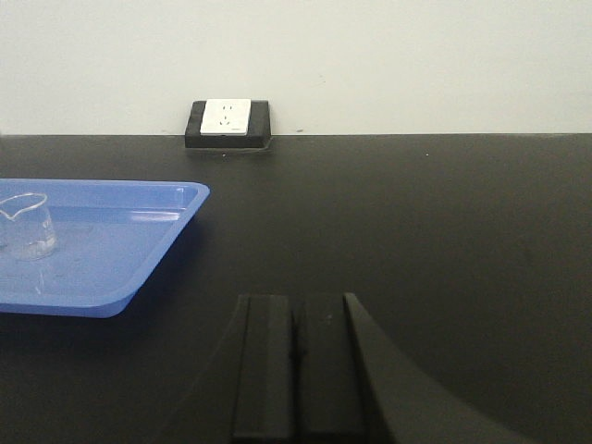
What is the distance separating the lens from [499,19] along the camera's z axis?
0.772m

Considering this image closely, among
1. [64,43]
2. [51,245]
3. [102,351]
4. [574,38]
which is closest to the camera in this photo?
[102,351]

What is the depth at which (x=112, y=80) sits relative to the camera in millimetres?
883

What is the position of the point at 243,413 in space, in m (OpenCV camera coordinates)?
(-0.008, 0.033, 0.074)

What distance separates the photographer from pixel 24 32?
859 millimetres

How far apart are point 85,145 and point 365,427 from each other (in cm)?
87.8

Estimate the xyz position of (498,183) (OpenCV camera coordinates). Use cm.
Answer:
(27.2, -3.1, 62.0)

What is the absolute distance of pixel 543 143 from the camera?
29.54 inches

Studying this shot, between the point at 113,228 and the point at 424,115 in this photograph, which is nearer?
the point at 113,228

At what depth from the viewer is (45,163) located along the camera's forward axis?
2.520ft

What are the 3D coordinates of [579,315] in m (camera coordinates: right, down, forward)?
(0.229, 0.089, 0.372)

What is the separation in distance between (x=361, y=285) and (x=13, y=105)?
2.791 ft

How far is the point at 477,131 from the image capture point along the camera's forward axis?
856mm

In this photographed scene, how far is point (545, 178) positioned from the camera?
0.629 meters

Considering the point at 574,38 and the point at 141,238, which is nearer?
the point at 141,238

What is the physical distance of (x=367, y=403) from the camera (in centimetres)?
7.8

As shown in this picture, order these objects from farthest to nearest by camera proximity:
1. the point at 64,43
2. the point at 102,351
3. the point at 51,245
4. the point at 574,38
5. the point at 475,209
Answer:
the point at 64,43 → the point at 574,38 → the point at 475,209 → the point at 51,245 → the point at 102,351

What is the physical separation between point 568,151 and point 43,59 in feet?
3.085

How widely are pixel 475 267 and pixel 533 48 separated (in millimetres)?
532

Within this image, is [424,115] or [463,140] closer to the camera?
[463,140]

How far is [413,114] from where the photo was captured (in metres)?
0.855

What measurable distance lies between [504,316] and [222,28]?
67.9cm
